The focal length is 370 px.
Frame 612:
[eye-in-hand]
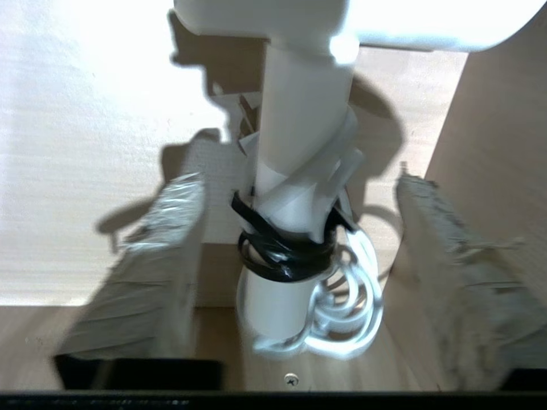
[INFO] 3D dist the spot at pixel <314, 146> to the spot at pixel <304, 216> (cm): 3
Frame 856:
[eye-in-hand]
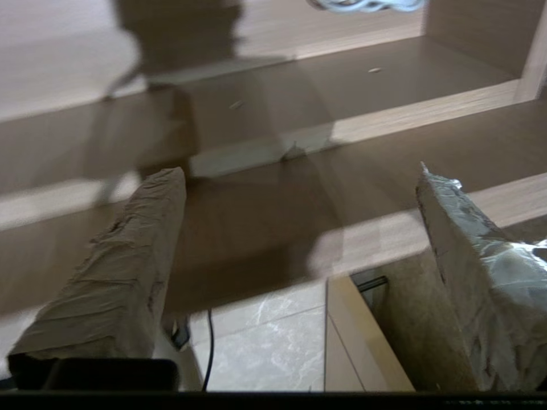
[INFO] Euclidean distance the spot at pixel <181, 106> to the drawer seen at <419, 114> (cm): 16
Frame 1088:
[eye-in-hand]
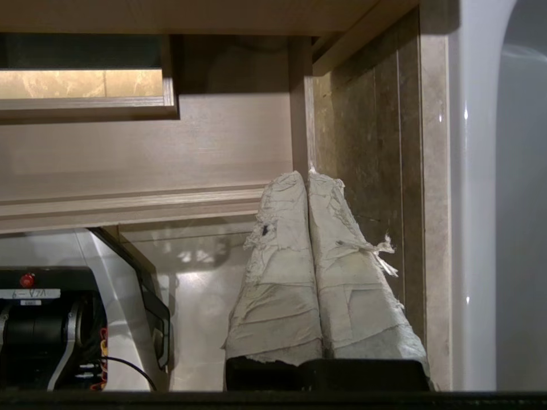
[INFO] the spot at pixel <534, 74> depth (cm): 48
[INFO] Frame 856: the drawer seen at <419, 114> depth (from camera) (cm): 22
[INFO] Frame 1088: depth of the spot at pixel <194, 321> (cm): 101
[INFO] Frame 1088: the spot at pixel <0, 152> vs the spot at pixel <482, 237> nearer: spot at pixel <482, 237>
